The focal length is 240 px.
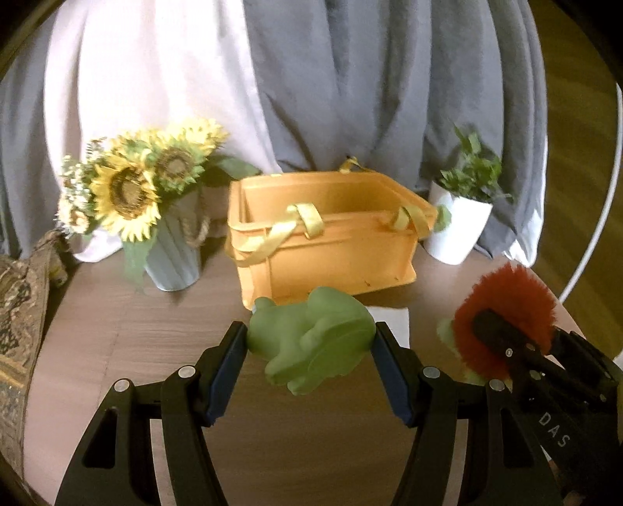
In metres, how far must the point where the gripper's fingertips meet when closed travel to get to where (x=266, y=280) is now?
0.183

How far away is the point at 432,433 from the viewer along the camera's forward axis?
0.046 metres

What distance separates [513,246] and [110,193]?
798mm

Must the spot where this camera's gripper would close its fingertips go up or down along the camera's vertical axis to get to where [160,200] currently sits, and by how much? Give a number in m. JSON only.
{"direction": "up", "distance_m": 0.102}

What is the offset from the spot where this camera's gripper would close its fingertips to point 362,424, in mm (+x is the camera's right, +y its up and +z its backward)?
(58, -138, -81)

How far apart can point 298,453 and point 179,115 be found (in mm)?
533

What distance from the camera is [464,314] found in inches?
4.96

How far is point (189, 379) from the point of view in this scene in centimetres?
6.8

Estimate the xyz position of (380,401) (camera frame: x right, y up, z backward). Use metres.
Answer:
(0.082, -0.157, -0.232)

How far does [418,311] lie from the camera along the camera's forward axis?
1.122 feet

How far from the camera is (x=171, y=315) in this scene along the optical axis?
0.320 meters

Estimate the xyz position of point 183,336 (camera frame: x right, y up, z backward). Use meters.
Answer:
(-0.176, -0.101, -0.293)

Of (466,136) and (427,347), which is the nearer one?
(427,347)

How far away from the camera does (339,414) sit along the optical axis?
222 mm

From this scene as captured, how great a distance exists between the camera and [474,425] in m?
0.053

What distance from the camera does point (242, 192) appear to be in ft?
1.227

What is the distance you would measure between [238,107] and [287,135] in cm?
13.6

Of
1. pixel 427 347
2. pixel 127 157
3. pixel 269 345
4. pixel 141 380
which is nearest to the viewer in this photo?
pixel 269 345

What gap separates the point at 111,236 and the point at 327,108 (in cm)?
56.0

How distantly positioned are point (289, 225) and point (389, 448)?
0.875 ft

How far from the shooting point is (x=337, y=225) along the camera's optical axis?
277 millimetres

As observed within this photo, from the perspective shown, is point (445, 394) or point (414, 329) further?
point (414, 329)

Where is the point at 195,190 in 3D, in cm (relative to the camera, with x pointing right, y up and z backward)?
(-16.1, 10.6, -30.2)

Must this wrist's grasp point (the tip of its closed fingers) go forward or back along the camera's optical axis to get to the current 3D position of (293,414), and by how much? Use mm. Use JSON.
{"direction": "forward", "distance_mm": 91}

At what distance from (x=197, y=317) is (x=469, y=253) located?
58.7 cm

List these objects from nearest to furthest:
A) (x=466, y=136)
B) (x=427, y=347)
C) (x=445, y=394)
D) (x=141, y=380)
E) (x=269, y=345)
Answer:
(x=445, y=394) → (x=269, y=345) → (x=141, y=380) → (x=427, y=347) → (x=466, y=136)
